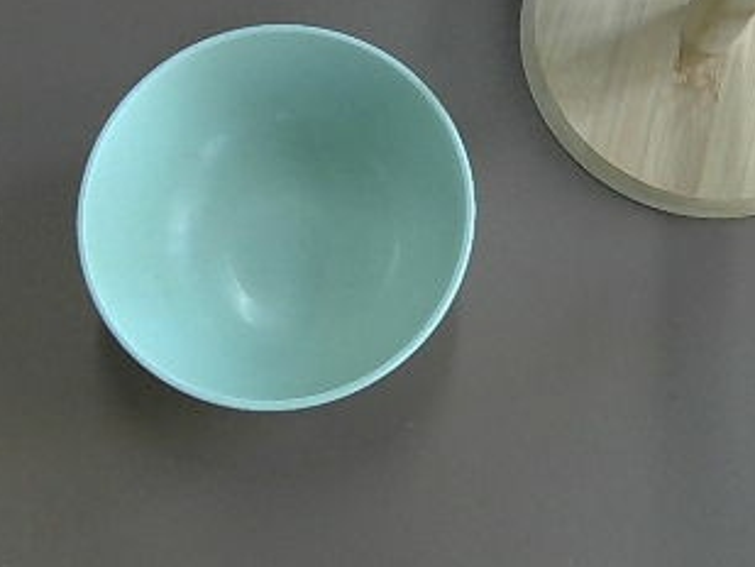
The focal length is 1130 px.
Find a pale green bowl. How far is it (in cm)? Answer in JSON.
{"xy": [274, 206], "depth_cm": 42.8}
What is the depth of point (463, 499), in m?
0.417
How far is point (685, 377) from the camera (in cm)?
42.6
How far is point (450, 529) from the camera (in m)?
0.414
